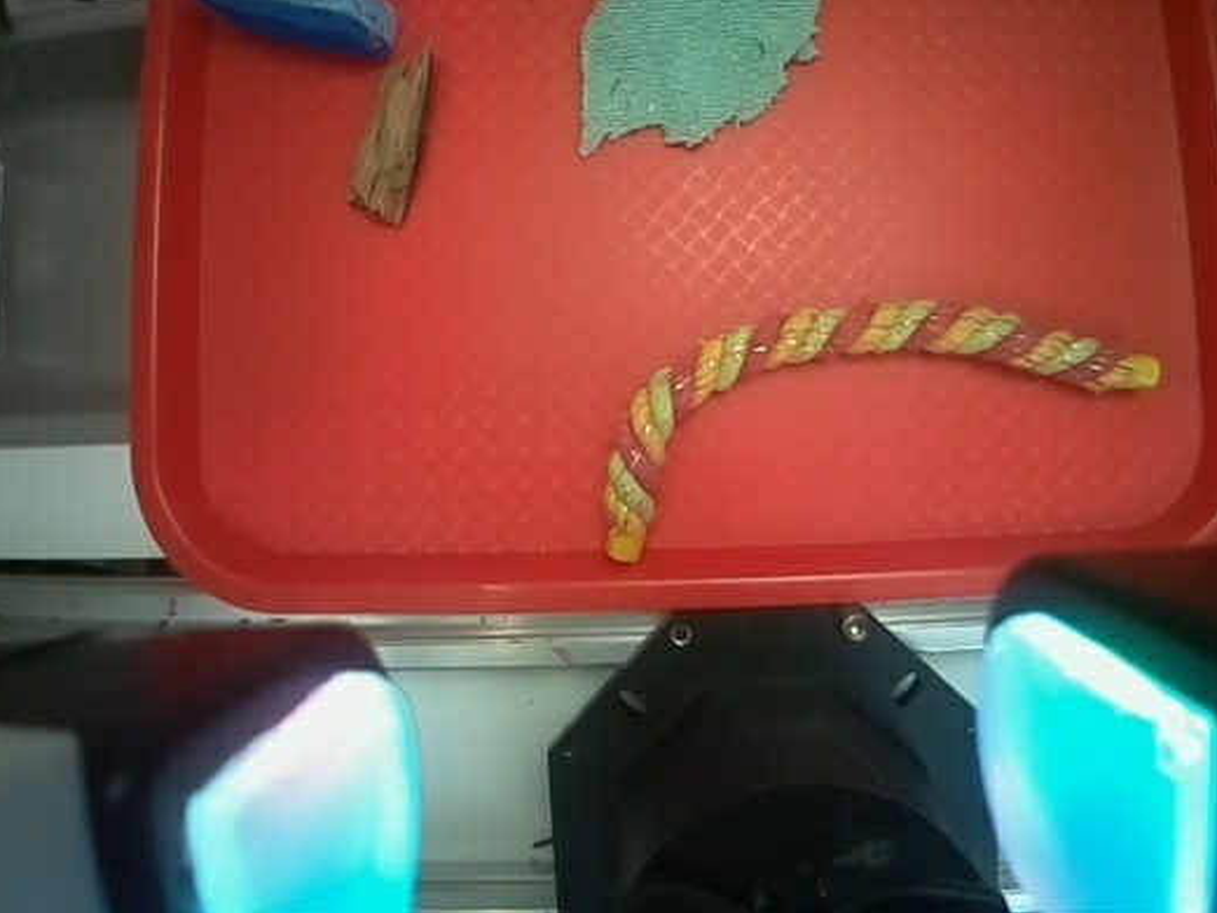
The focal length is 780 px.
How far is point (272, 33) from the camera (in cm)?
27.7
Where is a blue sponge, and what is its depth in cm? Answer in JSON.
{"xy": [289, 1], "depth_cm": 26.0}
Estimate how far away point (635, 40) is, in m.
0.28
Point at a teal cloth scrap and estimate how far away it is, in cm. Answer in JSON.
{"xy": [693, 17], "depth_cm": 27.8}
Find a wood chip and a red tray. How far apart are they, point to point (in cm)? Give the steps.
Wood chip: pixel (399, 134), depth: about 27.2 cm
Red tray: pixel (457, 471), depth: about 27.2 cm
Offset in the image plane: about 12.2 cm
Depth offset = 27.2 - 27.2 = 0.0 cm
Total distance = sqrt(offset in the image plane^2 + depth offset^2) = sqrt(12.2^2 + 0.0^2) = 12.2 cm
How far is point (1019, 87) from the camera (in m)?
0.29
